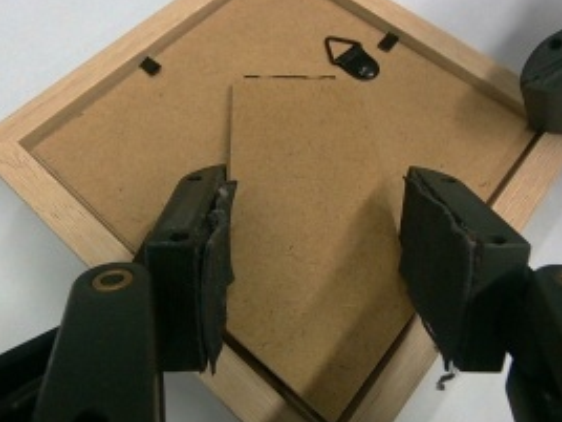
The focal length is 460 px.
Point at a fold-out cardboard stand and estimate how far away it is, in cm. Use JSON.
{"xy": [303, 242], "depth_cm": 9.5}
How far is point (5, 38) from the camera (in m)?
0.174
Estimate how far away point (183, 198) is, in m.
0.085
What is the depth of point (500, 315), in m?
0.069
